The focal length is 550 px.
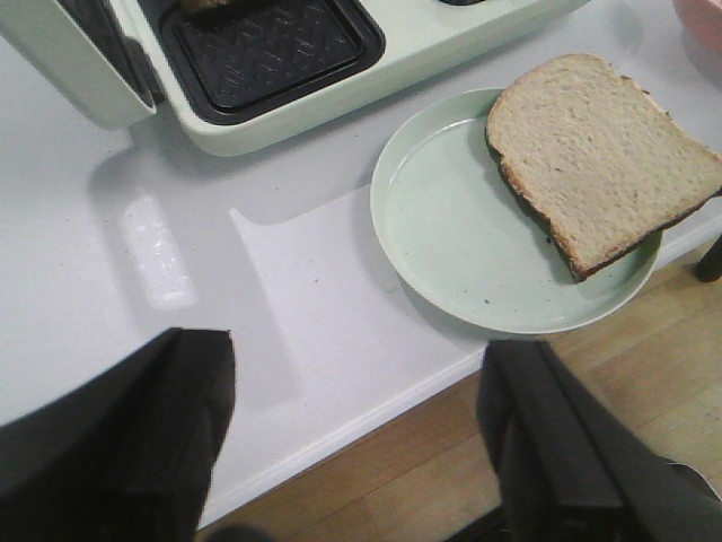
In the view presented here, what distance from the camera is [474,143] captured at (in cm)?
39.6

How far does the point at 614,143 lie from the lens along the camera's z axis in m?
0.354

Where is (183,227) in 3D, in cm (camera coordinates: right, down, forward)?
(-12.2, -1.3, 38.0)

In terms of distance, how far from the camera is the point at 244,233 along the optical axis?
375mm

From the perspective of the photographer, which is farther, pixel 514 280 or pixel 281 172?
pixel 281 172

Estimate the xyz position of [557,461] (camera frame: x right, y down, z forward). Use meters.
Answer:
(0.027, 0.030, 0.077)

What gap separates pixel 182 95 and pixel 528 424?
331mm

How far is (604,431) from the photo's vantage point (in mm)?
82

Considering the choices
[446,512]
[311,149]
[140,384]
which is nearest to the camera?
[140,384]

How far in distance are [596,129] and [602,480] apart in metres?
0.328

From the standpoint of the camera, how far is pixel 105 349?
34.2cm

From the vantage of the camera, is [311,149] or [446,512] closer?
[311,149]

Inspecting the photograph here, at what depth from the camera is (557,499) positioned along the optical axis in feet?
0.233

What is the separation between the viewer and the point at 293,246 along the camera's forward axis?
369 mm

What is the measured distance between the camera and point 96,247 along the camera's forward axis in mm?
375

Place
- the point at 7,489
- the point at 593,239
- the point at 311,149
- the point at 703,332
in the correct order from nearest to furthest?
the point at 7,489
the point at 593,239
the point at 311,149
the point at 703,332

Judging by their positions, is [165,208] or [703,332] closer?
[165,208]

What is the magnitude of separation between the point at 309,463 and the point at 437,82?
28.8 cm

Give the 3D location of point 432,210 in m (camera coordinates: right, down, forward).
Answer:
(0.048, -0.024, 0.371)

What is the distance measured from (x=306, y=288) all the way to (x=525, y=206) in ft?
0.498

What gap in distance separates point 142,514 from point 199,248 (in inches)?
12.23

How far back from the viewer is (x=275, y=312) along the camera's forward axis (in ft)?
1.144

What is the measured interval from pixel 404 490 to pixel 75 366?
0.801 meters
